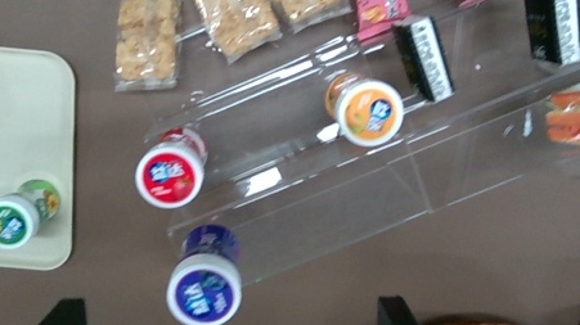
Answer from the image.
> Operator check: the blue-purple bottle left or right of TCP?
Left.
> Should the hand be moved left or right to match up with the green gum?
Left.
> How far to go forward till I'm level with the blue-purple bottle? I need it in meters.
0.205 metres.
